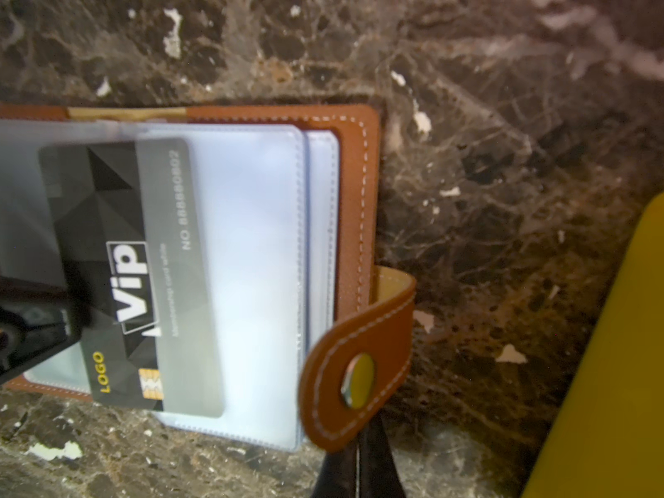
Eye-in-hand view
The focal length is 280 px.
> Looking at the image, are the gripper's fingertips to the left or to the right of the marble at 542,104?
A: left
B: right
A
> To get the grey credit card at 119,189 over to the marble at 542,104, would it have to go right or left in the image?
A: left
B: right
B
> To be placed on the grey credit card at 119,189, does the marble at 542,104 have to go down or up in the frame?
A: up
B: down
B
